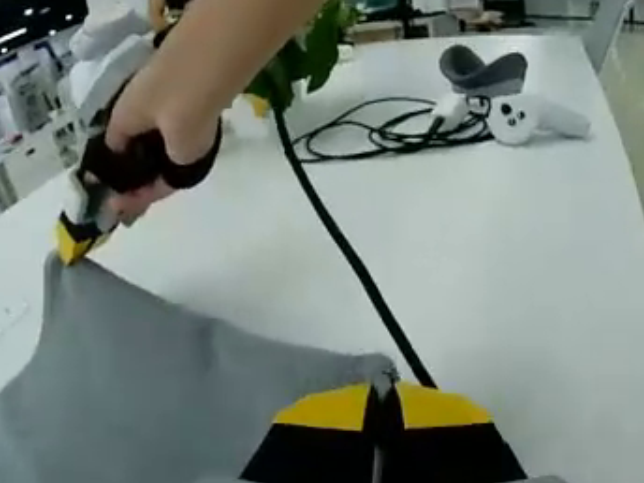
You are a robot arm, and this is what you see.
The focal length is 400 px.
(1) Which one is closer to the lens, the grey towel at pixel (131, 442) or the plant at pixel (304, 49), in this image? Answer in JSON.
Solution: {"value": "grey towel"}
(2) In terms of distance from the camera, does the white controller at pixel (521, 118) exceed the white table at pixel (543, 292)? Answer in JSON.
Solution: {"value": true}
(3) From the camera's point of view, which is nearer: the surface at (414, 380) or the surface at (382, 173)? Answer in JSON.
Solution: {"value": "surface at (414, 380)"}
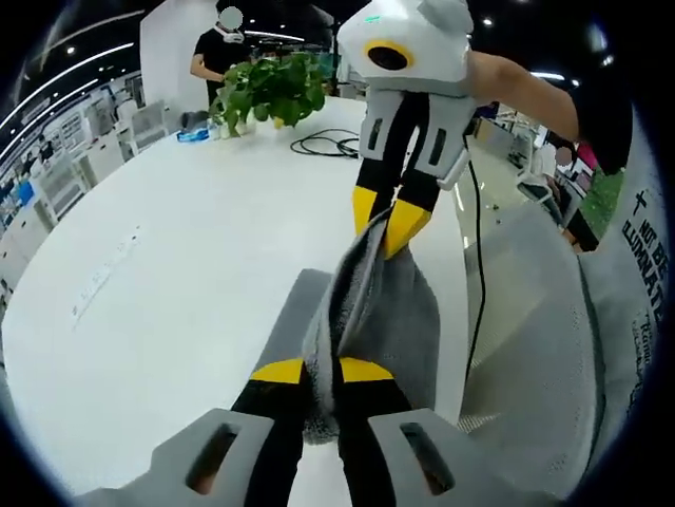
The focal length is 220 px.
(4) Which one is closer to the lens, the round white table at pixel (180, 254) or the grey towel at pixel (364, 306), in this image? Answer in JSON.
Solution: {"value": "grey towel"}
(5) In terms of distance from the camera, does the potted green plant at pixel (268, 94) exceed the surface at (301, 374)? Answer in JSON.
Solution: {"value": true}
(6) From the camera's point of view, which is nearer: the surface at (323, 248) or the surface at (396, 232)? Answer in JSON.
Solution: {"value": "surface at (396, 232)"}
